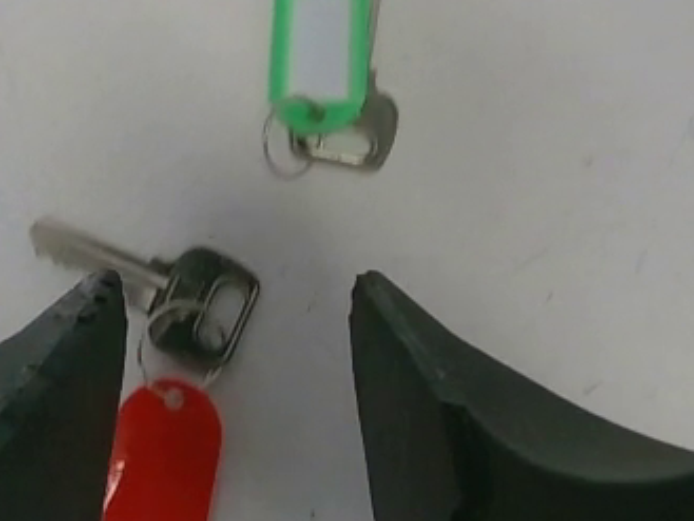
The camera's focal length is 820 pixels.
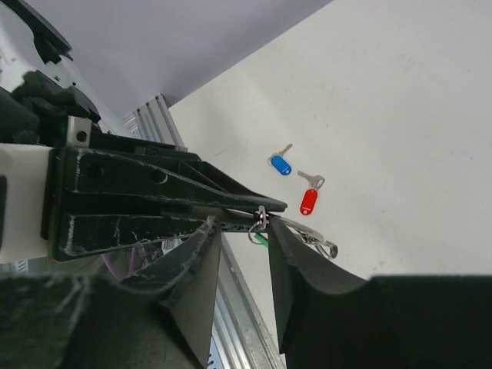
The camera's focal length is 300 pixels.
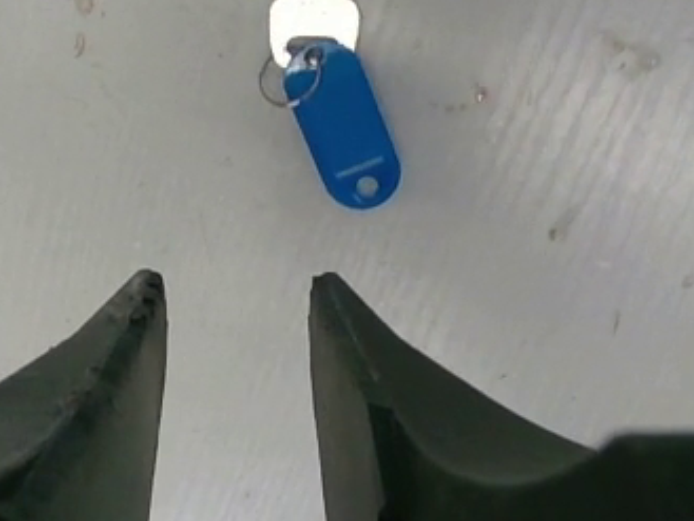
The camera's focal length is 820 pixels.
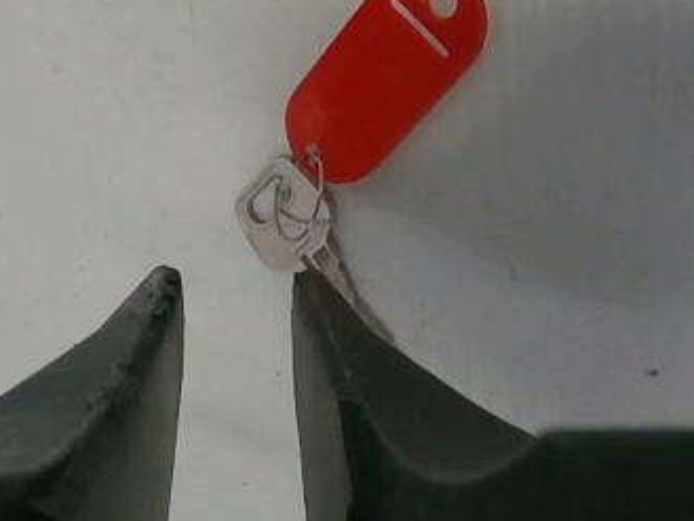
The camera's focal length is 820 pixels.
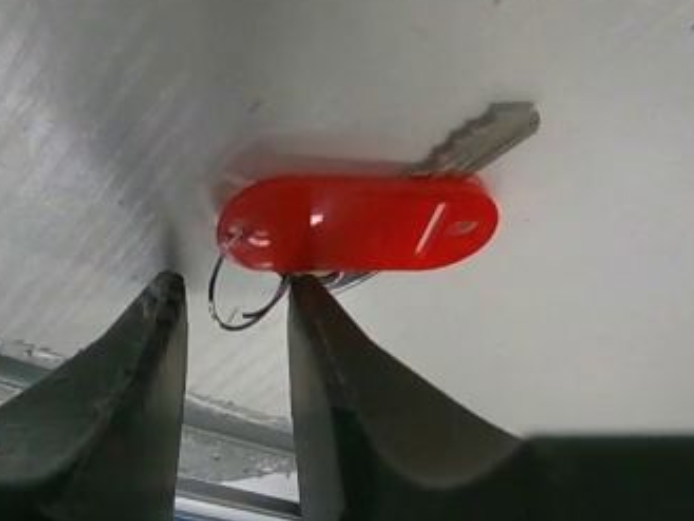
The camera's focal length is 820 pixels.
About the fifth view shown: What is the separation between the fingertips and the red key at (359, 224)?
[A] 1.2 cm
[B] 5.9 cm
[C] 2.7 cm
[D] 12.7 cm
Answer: C
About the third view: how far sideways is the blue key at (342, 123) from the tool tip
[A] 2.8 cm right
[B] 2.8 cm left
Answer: A
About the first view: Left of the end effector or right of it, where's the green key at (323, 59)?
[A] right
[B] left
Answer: A
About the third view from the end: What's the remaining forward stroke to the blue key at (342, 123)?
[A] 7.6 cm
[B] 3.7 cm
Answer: A
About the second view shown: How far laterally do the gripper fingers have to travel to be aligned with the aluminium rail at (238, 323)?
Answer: 1.2 cm left.
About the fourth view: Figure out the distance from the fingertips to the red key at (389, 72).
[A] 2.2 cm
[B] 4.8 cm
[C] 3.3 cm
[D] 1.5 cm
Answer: B
